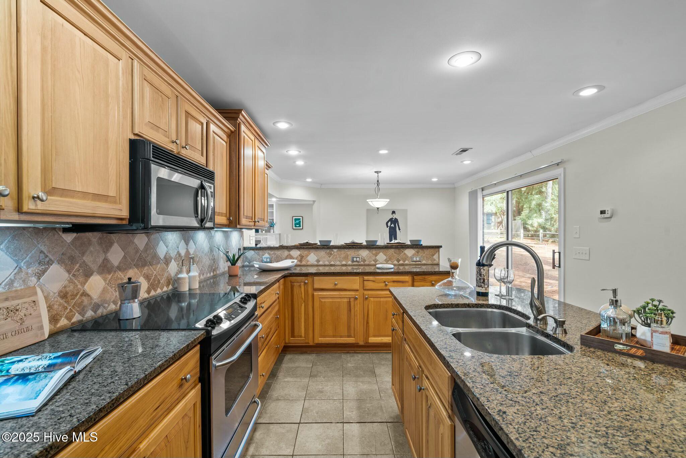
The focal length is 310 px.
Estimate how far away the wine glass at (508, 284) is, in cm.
201.0
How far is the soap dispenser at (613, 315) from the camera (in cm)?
120.0
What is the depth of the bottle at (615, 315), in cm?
120.0
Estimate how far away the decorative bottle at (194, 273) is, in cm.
235.0
